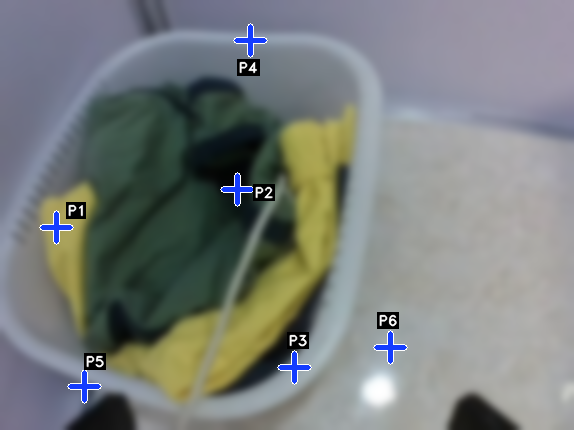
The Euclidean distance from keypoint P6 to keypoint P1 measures 12 inches.
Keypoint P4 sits 15 inches from the camera.
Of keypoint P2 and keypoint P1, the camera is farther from keypoint P2.
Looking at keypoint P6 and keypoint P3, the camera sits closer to keypoint P3.
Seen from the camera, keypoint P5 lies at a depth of 15 inches.
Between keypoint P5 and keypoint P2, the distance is 10 inches.
